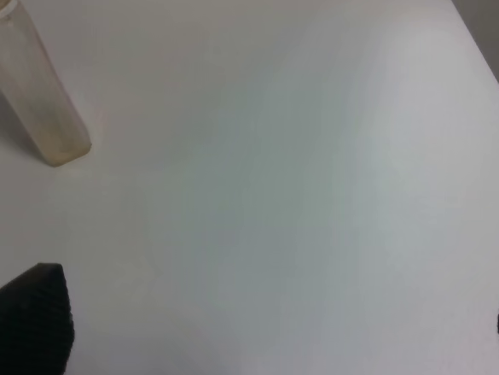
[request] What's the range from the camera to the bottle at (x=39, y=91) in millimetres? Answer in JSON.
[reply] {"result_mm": 446}
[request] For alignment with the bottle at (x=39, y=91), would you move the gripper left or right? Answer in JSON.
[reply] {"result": "left"}
